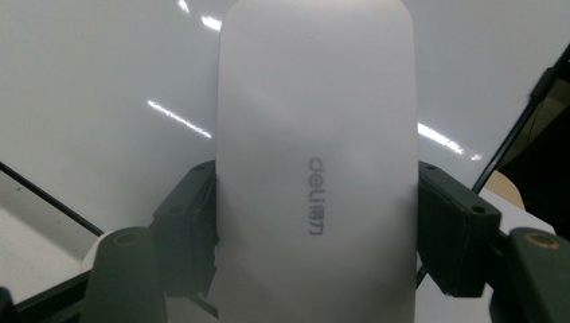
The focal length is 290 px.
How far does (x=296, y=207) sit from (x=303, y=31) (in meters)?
0.052

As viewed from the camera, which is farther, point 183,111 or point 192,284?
point 183,111

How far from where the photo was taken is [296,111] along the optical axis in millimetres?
86

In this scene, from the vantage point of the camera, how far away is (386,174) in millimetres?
84

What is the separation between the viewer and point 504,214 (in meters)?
0.296

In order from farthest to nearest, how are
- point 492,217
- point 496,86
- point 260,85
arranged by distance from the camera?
point 496,86
point 260,85
point 492,217

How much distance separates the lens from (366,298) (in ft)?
0.273

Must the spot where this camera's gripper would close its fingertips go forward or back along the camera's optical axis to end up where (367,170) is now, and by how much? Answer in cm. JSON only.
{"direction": "back", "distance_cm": 2.8}

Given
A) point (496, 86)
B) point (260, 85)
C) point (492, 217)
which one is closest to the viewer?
point (492, 217)

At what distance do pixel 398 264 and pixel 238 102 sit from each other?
0.217 ft

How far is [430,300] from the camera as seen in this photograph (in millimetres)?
196

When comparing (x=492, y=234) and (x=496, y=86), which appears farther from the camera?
(x=496, y=86)

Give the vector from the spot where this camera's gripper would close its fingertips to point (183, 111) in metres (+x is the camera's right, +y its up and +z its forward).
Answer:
(-0.049, 0.026, 0.003)

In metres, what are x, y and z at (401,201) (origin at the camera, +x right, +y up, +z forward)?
(0.034, -0.012, 0.084)

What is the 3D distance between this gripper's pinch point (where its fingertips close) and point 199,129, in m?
0.046

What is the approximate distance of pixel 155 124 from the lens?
0.117 m

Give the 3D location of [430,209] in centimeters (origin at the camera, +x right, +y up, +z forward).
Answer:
(4.0, -1.3, 7.9)

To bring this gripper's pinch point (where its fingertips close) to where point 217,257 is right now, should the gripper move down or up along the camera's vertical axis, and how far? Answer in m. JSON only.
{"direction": "down", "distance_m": 0.021}

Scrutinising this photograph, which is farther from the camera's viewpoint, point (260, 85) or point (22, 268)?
point (22, 268)

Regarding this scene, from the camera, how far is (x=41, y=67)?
4.79 inches

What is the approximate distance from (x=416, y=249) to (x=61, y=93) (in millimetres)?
147

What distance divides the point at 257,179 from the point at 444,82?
3.14 inches

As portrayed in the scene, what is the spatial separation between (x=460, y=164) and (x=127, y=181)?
131 millimetres

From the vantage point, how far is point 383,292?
0.083 metres

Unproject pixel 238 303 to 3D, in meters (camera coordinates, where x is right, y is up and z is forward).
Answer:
(-0.013, -0.041, 0.084)

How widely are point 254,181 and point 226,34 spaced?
0.045m

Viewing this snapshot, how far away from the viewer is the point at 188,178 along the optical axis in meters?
0.084
